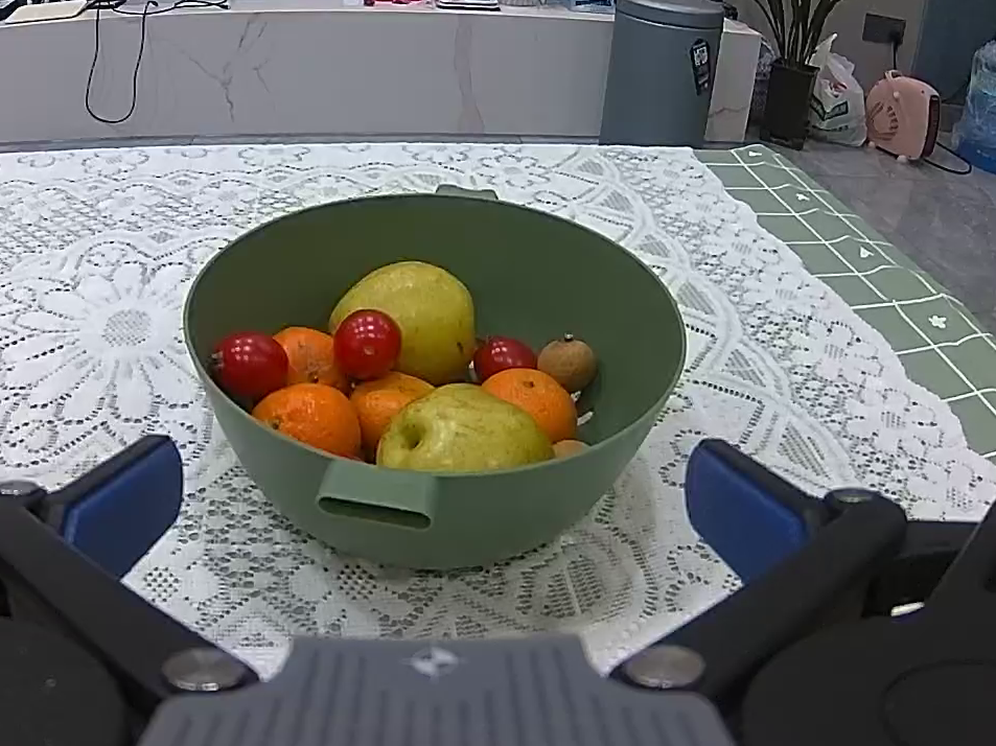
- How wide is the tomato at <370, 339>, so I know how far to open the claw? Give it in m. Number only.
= 0.028
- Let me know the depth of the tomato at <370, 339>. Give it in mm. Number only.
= 321
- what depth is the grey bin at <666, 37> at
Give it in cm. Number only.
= 158.6
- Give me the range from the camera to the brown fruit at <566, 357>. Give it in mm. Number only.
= 350
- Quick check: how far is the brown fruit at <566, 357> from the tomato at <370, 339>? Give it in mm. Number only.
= 91
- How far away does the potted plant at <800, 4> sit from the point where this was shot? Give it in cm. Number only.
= 187.0
